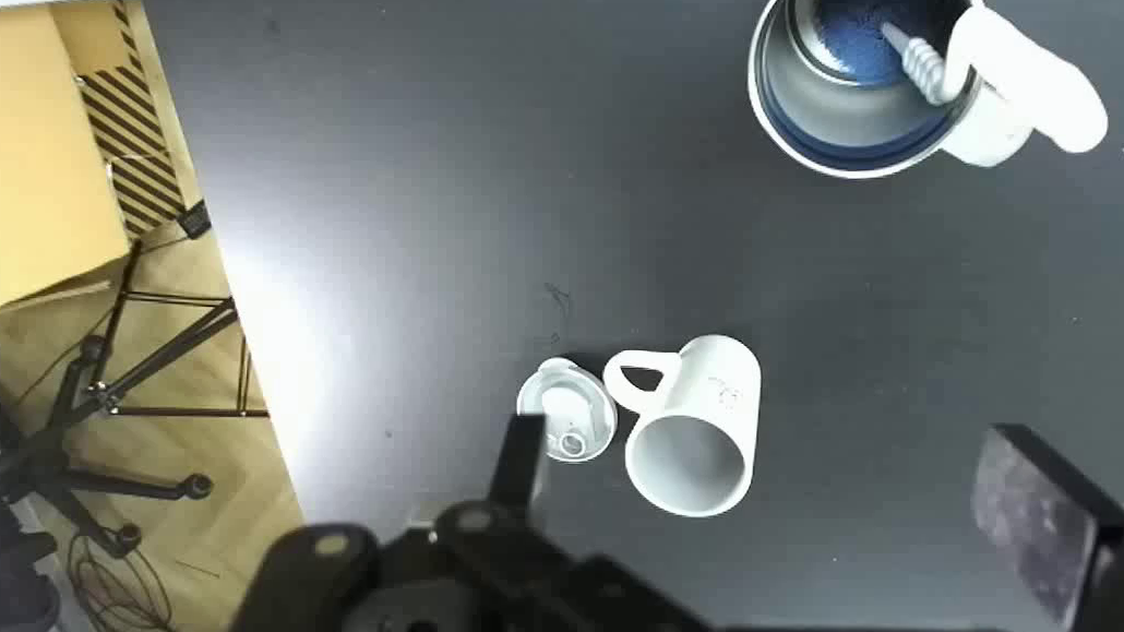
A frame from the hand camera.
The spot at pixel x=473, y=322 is 0 cm above the tabletop.
